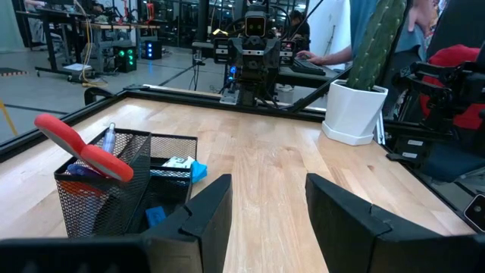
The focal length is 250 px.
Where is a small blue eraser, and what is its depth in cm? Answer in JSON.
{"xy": [155, 213], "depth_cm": 29.9}
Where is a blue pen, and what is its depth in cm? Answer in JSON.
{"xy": [110, 136], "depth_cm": 25.8}
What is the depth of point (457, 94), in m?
0.612
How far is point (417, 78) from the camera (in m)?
0.694
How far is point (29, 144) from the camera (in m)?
0.415
